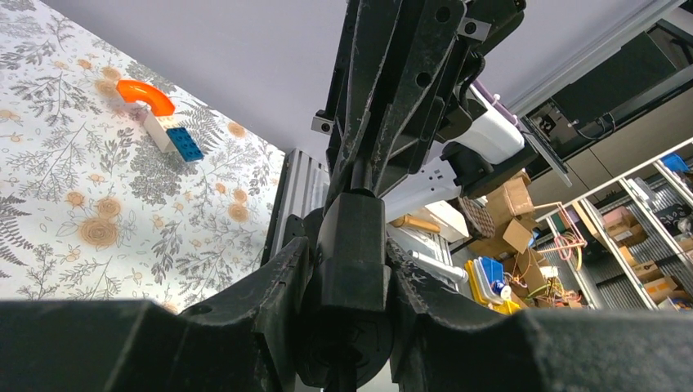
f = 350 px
(1) How far away does the point at (101,184) sit from the point where this was shot in centimetres?
Solution: Approximately 49.9 cm.
(2) Is the point at (60,180) located more distant from the camera compared to the point at (145,107)? (Y/N)
Solution: N.
(3) Which would the camera see as farther away: the point at (398,190) or the point at (578,167)?
Solution: The point at (578,167).
(4) How far away from the viewer does the point at (368,154) sit in centimetres?
Solution: Approximately 16.7 cm.
(5) How far apart, point to point, are the point at (578,167) and the point at (101,184) in centimetres?
Solution: Approximately 500.6 cm.
(6) Find the depth of the point at (377,149). (Unit: centimetres)
Solution: Approximately 16.6 cm.
